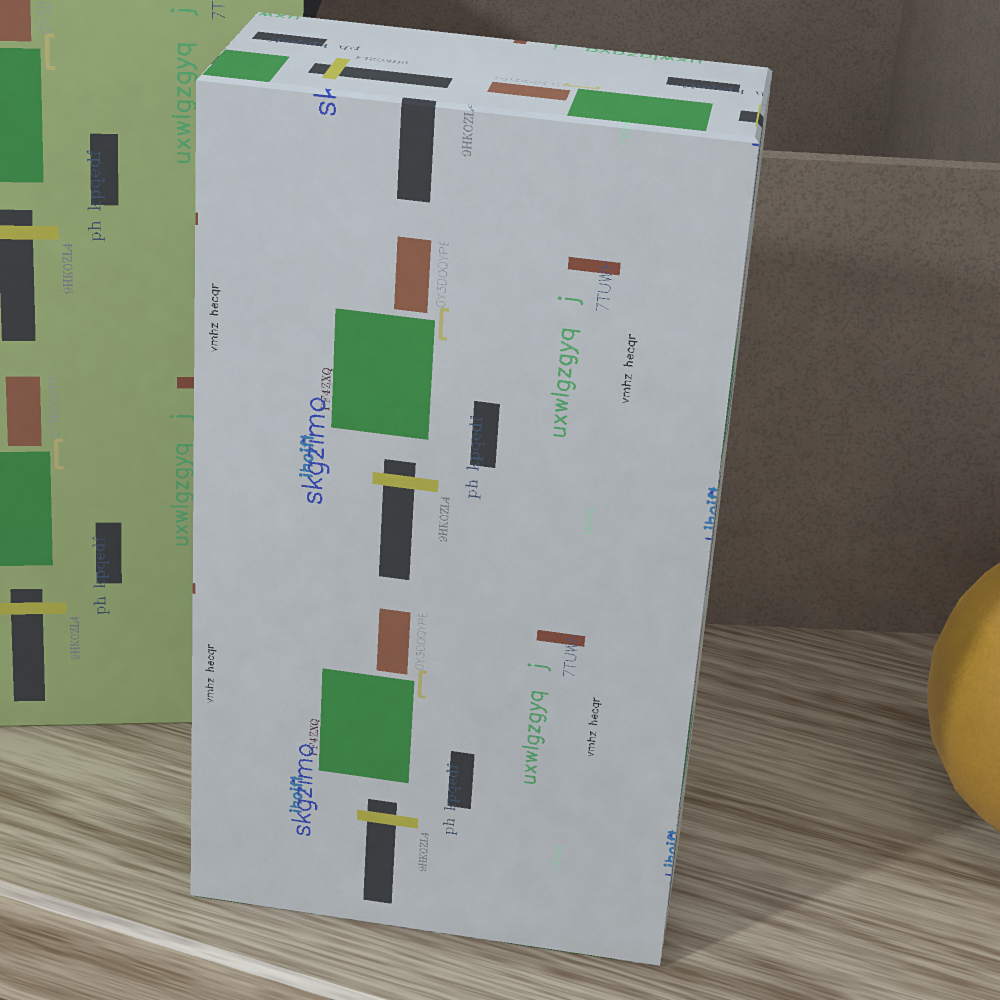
**Question:** Range to the surface at 514,622 (cm)?
**Answer:** 43.6 centimeters

**Question:** How far off is the box at 458,471 from whoever took this picture (cm)?
**Answer:** 42.4 centimeters

**Question:** Which of these is closer to the viewer: the surface at 257,555 or the surface at 139,741?
**Answer:** The surface at 257,555

**Question:** Which one's nearer, the surface at 429,746 or the surface at 190,728?
**Answer:** The surface at 429,746

**Question:** Need depth of the surface at 188,603 from the camera. Give it in cm.
**Answer:** 51.7 centimeters

**Question:** Depth estimate for the surface at 137,233, please. Give it in cm.
**Answer:** 47.6 centimeters

**Question:** How far apart are the surface at 188,603 and the box at 458,471 in real space, point to point (cm)?
**Answer:** 11.4 centimeters

